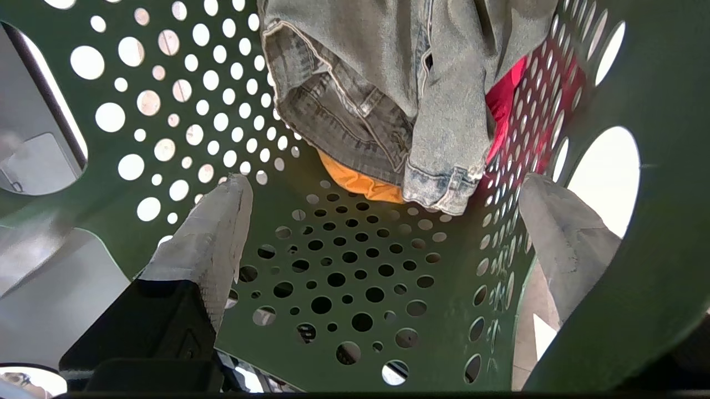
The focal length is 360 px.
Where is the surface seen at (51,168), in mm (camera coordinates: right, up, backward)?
(-850, 95, -985)

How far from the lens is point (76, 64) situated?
215 millimetres

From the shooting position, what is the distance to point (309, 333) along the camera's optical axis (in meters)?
0.301

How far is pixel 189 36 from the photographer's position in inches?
10.66

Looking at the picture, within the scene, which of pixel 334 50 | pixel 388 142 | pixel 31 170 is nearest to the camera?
pixel 334 50

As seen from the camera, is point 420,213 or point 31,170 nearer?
point 420,213

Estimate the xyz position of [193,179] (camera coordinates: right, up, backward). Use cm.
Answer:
(-14.6, 2.1, -32.0)

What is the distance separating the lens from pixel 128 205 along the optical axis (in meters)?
0.271

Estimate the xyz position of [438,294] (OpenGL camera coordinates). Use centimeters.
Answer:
(7.3, -8.3, -32.3)

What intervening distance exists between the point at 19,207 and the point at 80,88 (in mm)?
80

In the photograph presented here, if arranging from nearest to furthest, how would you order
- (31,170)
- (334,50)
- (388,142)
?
(334,50)
(388,142)
(31,170)

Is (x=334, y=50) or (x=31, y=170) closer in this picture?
(x=334, y=50)

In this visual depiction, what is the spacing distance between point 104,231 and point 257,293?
5.13 inches

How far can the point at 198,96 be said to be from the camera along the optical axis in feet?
0.971

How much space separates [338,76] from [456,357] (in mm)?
248

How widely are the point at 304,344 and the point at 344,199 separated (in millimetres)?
174

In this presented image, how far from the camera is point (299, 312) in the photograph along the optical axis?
1.021ft

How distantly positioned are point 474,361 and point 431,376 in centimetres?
3.4

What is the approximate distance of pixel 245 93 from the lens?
33.8 cm

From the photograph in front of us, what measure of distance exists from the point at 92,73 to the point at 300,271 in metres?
0.224

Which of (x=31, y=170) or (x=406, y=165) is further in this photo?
(x=31, y=170)

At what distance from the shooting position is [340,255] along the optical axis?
14.08 inches

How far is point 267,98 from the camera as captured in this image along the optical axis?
0.363 meters
